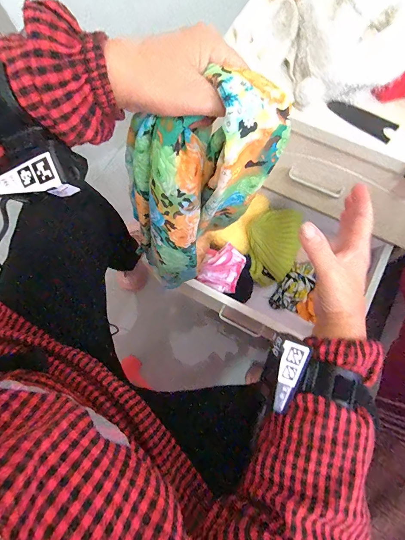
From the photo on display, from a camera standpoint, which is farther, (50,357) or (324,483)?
(50,357)

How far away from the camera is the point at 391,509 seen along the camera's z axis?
0.366 metres

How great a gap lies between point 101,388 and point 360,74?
50.5 centimetres

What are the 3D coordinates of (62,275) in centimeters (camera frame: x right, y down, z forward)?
(-22.3, 0.9, 46.2)

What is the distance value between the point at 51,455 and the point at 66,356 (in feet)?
0.658

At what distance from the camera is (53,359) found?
0.355 metres

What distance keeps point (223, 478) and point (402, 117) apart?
1.731 ft

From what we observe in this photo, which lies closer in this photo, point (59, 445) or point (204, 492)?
point (59, 445)

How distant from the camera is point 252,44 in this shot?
430mm

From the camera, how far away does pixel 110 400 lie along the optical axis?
1.103 ft

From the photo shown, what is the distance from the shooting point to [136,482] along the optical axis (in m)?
0.192

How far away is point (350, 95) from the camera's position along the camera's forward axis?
0.401 m

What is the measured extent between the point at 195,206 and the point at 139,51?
0.467ft

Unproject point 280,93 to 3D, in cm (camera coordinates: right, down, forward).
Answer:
(5.6, -12.7, 20.8)

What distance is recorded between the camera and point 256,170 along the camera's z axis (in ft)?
0.870

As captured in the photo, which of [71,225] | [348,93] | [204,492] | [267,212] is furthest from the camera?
[267,212]

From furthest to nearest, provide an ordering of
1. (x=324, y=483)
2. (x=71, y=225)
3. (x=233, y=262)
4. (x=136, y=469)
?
(x=233, y=262) > (x=71, y=225) > (x=324, y=483) > (x=136, y=469)

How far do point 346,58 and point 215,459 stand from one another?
0.524 meters

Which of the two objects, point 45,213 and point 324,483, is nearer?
point 324,483

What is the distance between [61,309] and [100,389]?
0.569 feet

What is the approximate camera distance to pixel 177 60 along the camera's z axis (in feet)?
0.634

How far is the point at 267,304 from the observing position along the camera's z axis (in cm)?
67.2

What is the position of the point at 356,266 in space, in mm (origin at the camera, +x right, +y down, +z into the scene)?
(154, -4, 290)
